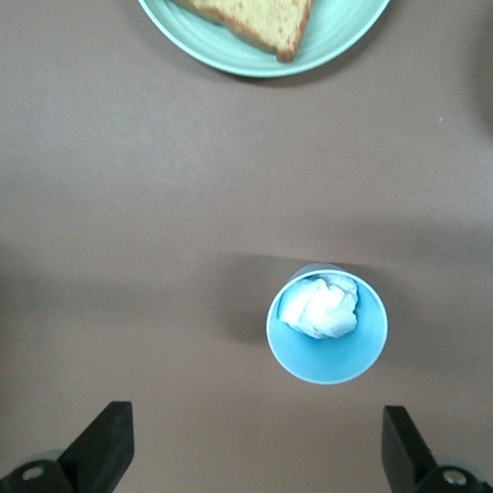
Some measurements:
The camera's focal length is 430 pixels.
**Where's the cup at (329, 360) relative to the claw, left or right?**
right

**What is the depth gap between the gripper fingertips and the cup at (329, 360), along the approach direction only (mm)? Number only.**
137

